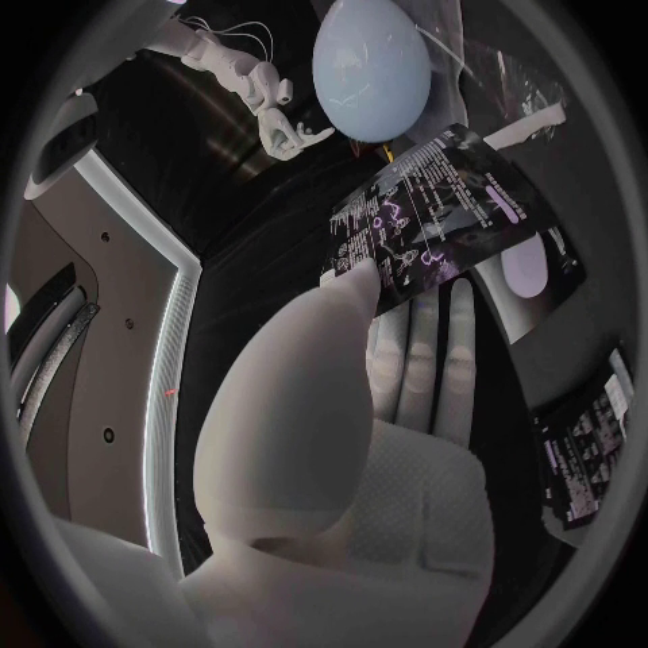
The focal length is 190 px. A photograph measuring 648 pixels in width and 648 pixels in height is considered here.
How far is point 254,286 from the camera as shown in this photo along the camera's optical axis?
41.34 inches

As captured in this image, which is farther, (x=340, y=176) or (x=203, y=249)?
(x=203, y=249)

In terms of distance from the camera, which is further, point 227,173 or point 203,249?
point 203,249

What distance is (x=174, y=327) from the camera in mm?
1180

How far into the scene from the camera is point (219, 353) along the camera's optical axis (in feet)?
3.327

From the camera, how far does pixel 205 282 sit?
4.554ft

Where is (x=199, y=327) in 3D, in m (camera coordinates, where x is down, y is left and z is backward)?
(0.011, 0.961, -1.209)

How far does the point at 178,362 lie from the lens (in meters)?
1.130

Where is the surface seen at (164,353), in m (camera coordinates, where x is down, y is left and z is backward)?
(0.165, 1.200, -1.050)

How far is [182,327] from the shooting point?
4.083ft

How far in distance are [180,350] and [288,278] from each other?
1037 millimetres

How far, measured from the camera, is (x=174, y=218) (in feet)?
3.870

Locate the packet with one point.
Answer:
[432,218]

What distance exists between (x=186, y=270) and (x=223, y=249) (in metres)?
0.402

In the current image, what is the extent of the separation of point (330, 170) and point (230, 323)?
1.034m

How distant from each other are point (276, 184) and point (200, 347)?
1107 millimetres

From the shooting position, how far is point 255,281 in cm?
106.0
